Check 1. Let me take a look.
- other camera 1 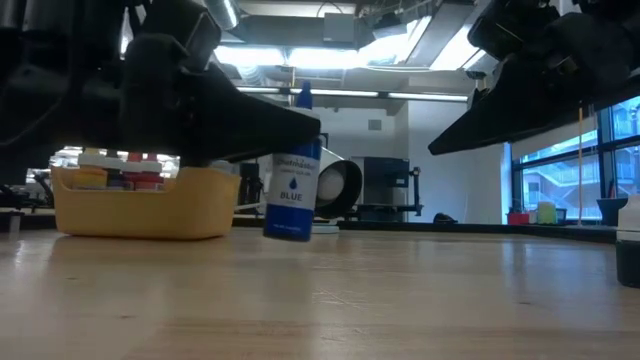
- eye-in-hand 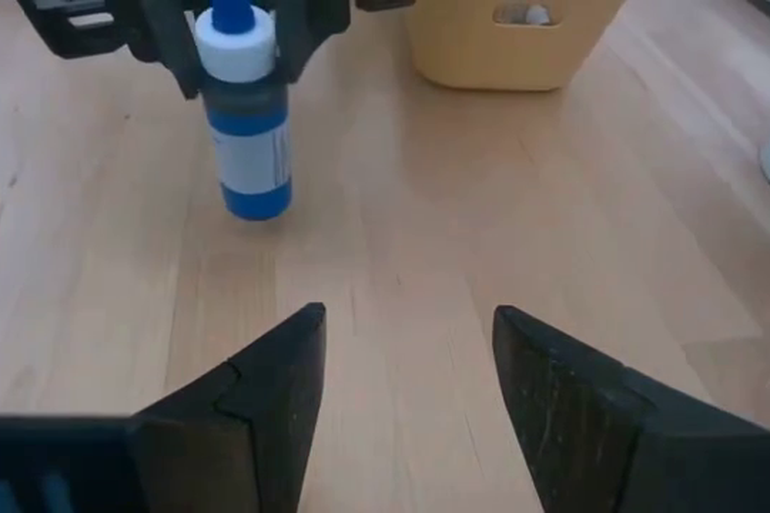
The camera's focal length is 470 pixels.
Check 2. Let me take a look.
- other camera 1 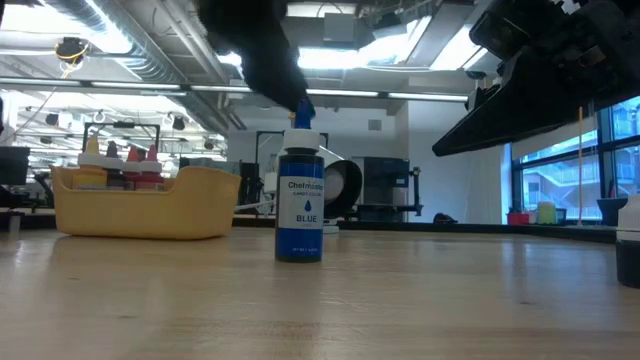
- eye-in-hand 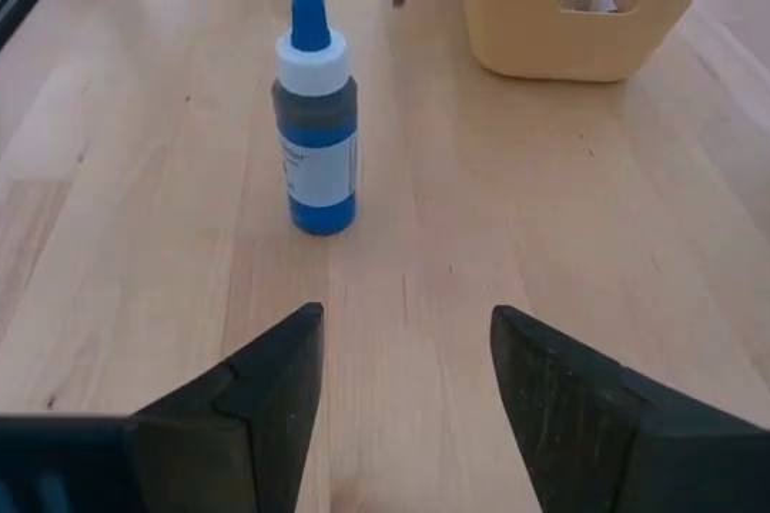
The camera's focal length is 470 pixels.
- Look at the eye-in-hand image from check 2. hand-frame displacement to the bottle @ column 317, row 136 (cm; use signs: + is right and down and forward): (-3.0, -3.5, 9.9)
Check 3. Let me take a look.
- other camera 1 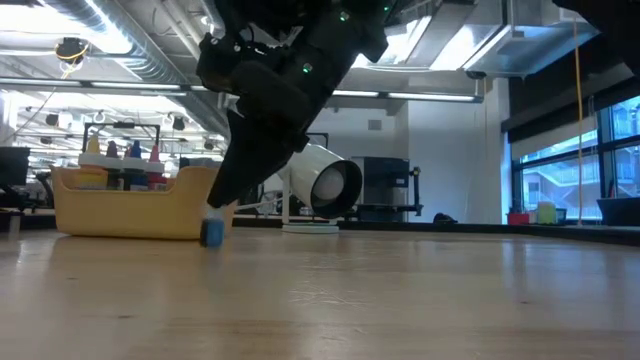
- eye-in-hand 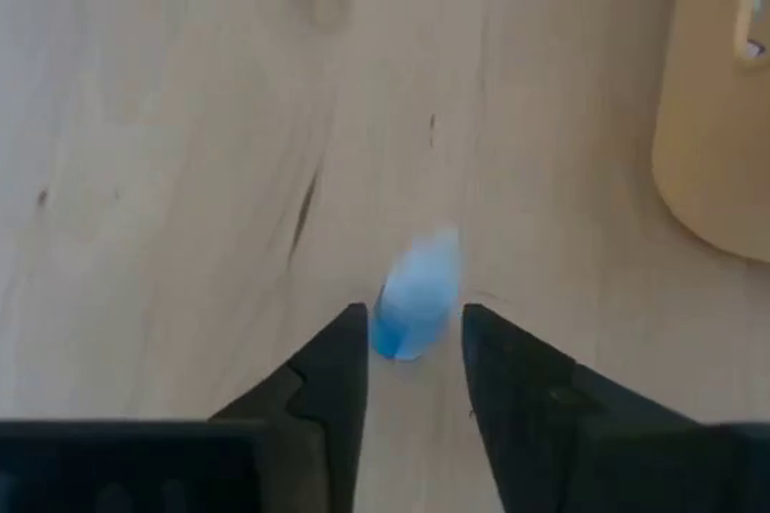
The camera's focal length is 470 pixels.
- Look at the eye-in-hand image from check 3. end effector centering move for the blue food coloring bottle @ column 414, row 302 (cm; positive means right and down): (0.2, -0.2)
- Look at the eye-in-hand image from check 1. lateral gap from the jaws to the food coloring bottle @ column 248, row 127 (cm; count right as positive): -5.8
